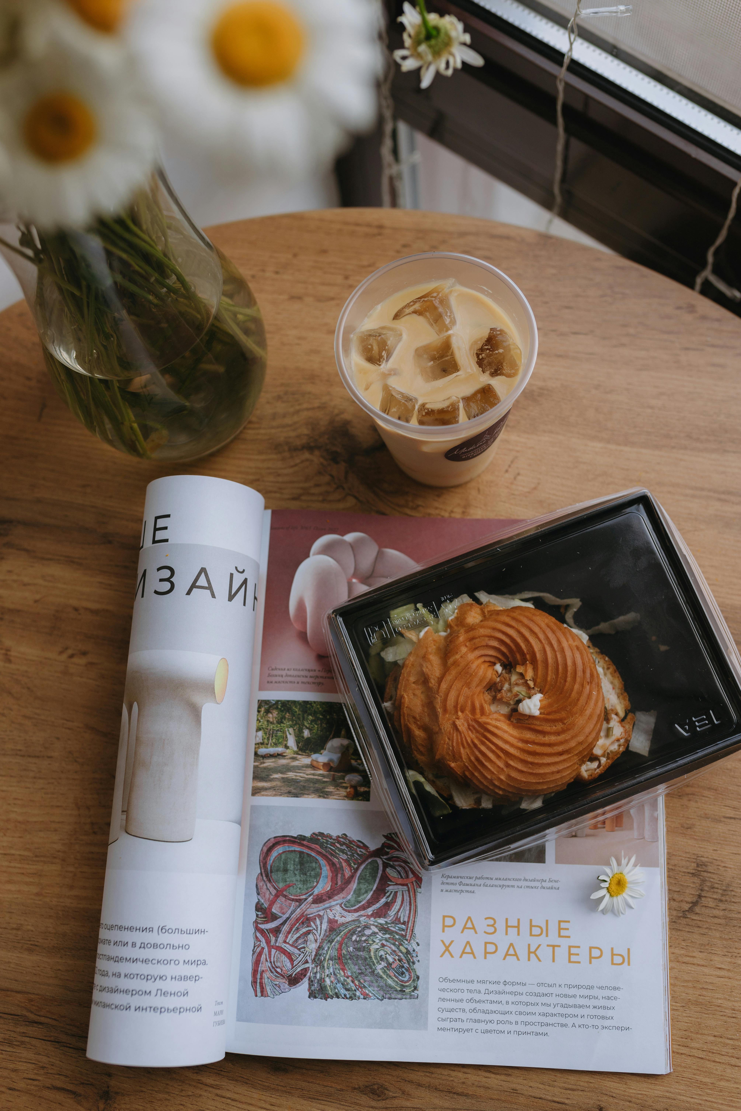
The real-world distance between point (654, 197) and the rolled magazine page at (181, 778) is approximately 45.5 cm.
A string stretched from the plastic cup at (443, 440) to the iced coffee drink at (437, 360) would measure 4.2 cm.
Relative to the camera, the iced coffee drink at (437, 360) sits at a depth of 42.7 cm.
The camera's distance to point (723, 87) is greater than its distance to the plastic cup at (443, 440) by 11.6 cm.
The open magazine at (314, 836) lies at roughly 44.9 cm from the camera.
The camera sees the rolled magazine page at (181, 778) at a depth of 42.0 cm.
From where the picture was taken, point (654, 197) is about 57.7 cm away.
